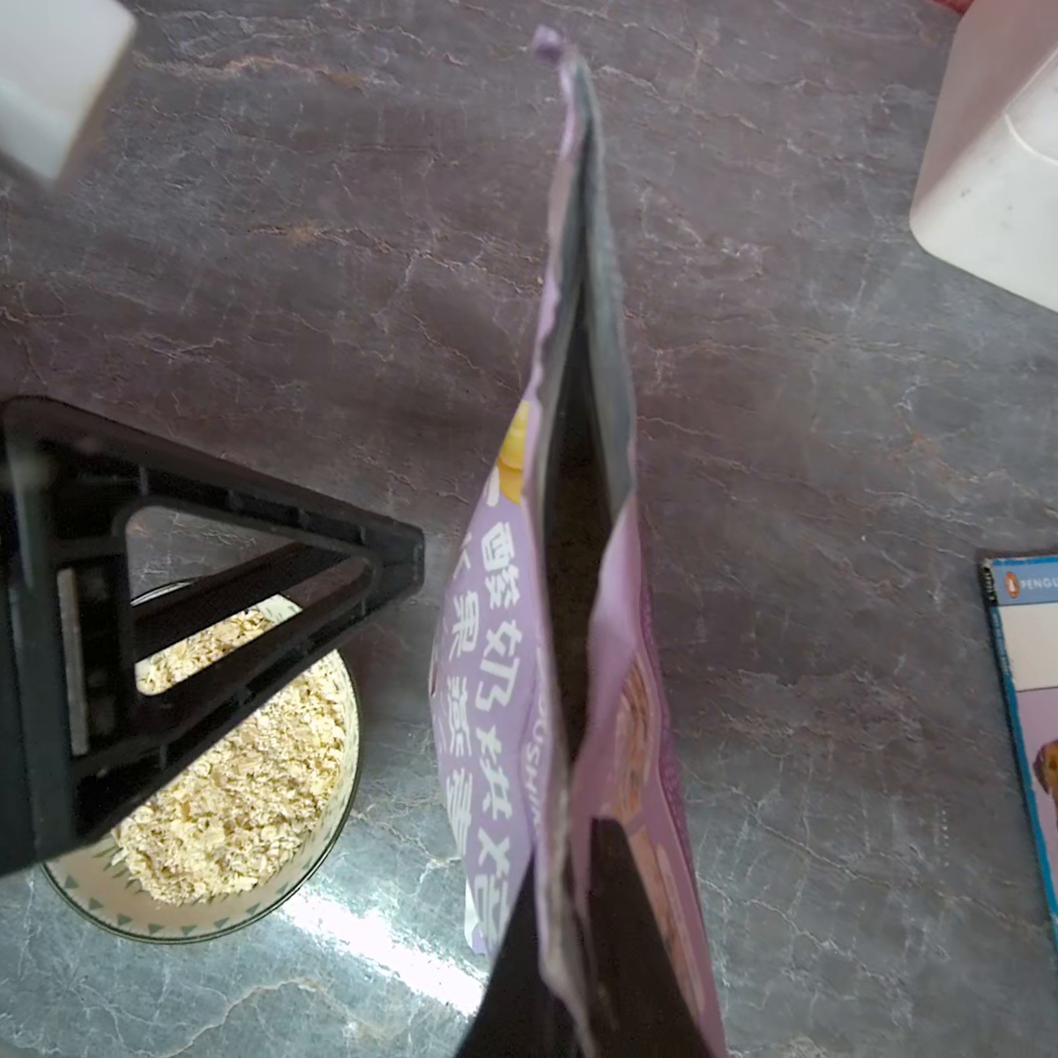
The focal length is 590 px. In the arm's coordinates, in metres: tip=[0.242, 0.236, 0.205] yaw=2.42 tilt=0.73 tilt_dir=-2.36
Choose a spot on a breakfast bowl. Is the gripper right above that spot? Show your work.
Breakfast bowl: pixel (197, 924)
Spot straight below the gripper: (549, 746)
Offset right in the picture ~ -0.122 m
Offset up in the picture ~ -0.051 m
Picture right, in the arm's axes = (cos(yaw), sin(yaw)) = (cos(2.42), sin(2.42)) = (-0.751, 0.661)
Picture up, in the arm's axes = (-sin(yaw), cos(yaw)) = (-0.661, -0.751)
Move = offset right * picture right + offset up * picture up = -0.122 * (-0.751, 0.661) + (-0.051) * (-0.661, -0.751) = (0.125, -0.042) m
New position = tip + move = (0.242, 0.236) + (0.125, -0.042) = (0.367, 0.194) m
Distance to move = sqrt(0.125**2 + (-0.042)**2) = 0.132 m
Lined up (within 0.02 m)? 0.132 >= 0.02, so no
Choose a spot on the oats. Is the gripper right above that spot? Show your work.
Oats: pixel (232, 796)
Spot straight below the gripper: (549, 746)
Offset right in the picture ~ -0.120 m
Offset up in the picture ~ -0.014 m
Picture right, in the arm's axes = (cos(yaw), sin(yaw)) = (cos(2.42), sin(2.42)) = (-0.751, 0.661)
Picture up, in the arm's axes = (-sin(yaw), cos(yaw)) = (-0.661, -0.751)
Move = offset right * picture right + offset up * picture up = -0.120 * (-0.751, 0.661) + (-0.014) * (-0.661, -0.751) = (0.099, -0.069) m
New position = tip + move = (0.242, 0.236) + (0.099, -0.069) = (0.341, 0.167) m
Distance to move = sqrt(0.099**2 + (-0.069)**2) = 0.121 m
Lined up (within 0.02 m)? 0.121 >= 0.02, so no
